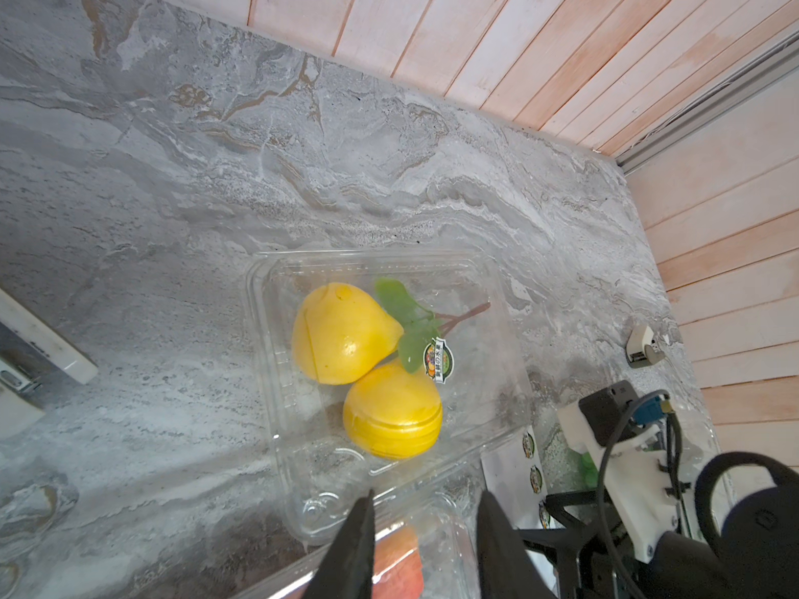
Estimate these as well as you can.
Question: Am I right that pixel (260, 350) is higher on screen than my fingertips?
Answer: Yes.

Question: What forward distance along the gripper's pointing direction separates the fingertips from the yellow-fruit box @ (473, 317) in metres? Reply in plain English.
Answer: Around 0.227 meters to go.

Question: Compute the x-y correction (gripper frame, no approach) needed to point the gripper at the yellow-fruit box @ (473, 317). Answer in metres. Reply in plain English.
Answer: Move the gripper 0.046 meters to the right and 0.063 meters down.

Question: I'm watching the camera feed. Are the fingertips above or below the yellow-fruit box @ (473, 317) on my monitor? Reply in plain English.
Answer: In the picture, the fingertips are below the yellow-fruit box @ (473, 317).

